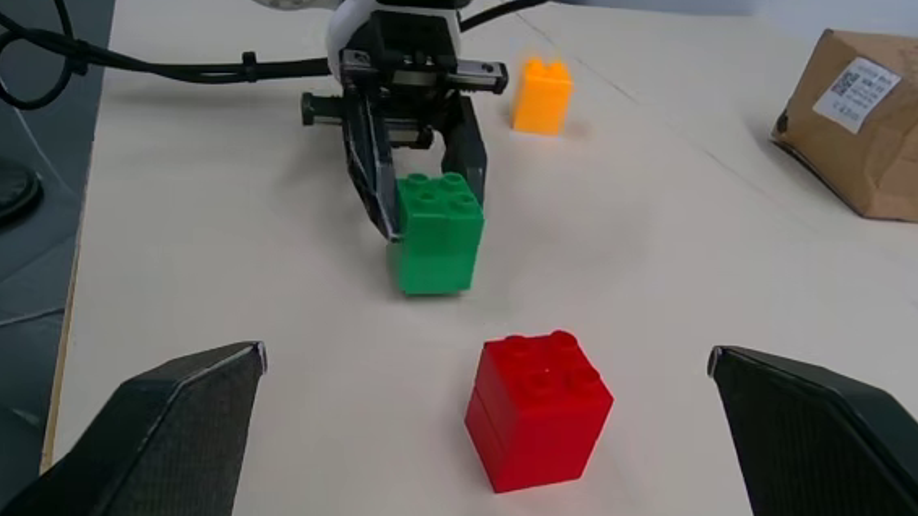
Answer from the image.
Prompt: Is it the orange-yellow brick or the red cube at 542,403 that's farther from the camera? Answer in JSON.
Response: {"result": "orange-yellow brick"}

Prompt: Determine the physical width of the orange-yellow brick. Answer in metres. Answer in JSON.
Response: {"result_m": 0.035}

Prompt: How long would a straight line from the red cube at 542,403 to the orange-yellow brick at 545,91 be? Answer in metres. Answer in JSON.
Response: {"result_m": 0.290}

